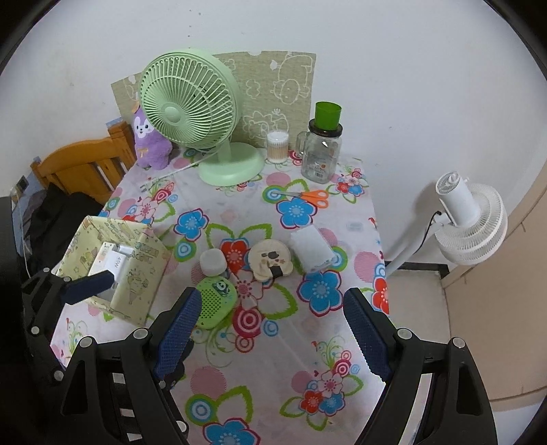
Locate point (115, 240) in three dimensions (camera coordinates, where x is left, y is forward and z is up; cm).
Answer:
(32.8, 35.3, -1.2)

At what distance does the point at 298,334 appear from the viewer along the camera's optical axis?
29.6cm

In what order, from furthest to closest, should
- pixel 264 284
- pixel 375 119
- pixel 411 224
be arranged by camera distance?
pixel 411 224
pixel 375 119
pixel 264 284

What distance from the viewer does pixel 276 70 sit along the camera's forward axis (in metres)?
0.385

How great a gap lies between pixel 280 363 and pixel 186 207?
0.368 m

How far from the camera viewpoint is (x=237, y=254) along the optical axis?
0.376 m

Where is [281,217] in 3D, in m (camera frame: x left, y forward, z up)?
(-0.020, 0.424, 0.033)

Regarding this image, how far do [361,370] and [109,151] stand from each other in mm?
921

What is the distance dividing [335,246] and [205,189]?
318 mm

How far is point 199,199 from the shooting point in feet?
1.500

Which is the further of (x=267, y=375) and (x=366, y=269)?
(x=366, y=269)

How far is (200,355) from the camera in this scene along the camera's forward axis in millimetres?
274

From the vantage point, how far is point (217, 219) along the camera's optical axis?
0.423 m

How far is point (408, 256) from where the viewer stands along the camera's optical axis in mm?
677

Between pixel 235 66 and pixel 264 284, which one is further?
pixel 235 66

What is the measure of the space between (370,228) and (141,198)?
55.5cm

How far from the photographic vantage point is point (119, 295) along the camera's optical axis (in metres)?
0.232
